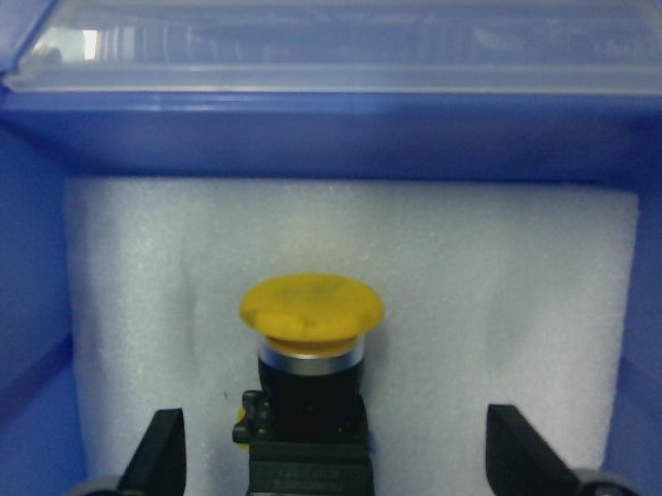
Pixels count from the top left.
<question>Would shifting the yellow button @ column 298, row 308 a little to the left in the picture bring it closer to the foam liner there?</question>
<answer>No</answer>
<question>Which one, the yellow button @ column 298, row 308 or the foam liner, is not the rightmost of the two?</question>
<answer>The yellow button</answer>
